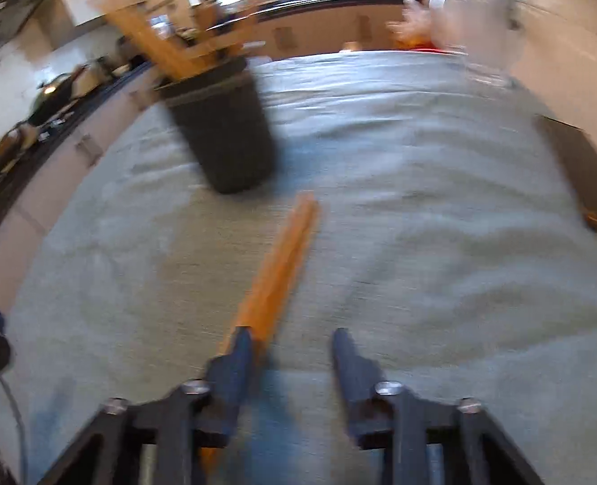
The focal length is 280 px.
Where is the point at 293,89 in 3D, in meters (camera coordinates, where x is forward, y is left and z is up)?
(0.327, 0.006, 0.205)

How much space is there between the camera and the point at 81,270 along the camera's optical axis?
0.209m

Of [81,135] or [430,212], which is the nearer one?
[430,212]

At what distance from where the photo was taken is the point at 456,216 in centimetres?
15.5

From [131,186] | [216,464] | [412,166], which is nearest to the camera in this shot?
[216,464]

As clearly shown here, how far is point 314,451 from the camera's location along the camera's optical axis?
96 millimetres

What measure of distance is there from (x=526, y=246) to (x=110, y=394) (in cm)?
28.5

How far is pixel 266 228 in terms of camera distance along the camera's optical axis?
0.600 ft

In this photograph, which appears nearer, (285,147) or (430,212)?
(430,212)

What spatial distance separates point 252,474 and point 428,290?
0.128m

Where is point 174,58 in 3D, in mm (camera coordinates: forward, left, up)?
(166, 95, 148)

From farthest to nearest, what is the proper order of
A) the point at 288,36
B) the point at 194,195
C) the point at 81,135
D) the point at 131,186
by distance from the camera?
1. the point at 288,36
2. the point at 81,135
3. the point at 131,186
4. the point at 194,195

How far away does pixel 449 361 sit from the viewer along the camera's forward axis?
0.107 meters

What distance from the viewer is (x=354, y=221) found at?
17.0 centimetres

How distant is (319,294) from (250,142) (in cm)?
11.7

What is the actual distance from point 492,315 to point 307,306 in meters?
0.101

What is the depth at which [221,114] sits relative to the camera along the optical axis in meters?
0.161

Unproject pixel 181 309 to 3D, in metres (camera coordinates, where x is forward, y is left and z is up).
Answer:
(0.158, 0.074, -0.041)

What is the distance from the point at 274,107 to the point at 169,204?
16.9 centimetres

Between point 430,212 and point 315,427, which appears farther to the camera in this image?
point 430,212

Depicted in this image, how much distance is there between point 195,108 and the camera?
15.2 cm

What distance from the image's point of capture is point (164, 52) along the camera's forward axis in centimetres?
16.0

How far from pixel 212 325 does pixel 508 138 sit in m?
0.296
